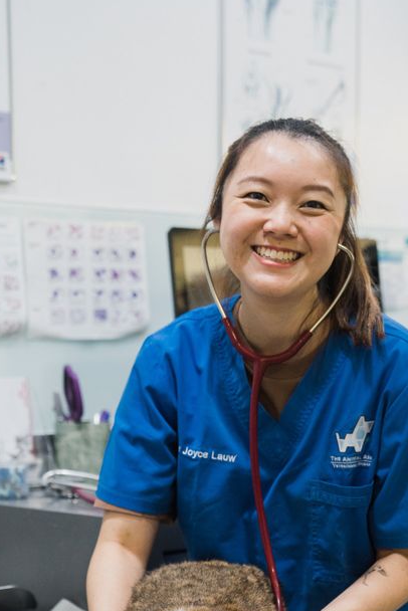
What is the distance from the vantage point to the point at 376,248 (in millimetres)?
2637

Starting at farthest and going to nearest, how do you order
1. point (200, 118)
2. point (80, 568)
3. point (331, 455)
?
point (200, 118) → point (80, 568) → point (331, 455)

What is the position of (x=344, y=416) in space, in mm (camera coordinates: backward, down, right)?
(-1353, 136, 171)

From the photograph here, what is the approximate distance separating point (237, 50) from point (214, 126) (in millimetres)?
193

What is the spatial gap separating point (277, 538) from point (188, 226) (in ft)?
3.94

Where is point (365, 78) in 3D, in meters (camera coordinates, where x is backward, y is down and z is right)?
(-2.89, -0.59, 0.42)

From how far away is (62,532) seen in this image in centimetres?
173

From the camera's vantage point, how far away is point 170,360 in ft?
4.74

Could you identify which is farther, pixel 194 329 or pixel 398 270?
pixel 398 270

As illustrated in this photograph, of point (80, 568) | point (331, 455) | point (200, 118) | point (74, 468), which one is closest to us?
point (331, 455)

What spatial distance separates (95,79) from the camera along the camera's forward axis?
2341 mm

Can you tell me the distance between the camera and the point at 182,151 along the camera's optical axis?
2.50 metres

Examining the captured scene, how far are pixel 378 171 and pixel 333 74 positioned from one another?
289 millimetres

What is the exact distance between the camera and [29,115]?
7.28 ft

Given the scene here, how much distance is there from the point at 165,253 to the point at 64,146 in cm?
32

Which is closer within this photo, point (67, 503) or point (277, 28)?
point (67, 503)

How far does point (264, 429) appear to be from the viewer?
4.59ft

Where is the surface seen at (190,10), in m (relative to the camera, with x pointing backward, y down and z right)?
(-2.52, -0.66, -0.03)

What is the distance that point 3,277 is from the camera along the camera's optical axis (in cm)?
215

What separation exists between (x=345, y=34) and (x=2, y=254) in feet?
3.84

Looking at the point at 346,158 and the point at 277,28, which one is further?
the point at 277,28

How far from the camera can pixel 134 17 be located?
7.91 ft

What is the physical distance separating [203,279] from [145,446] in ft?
2.91
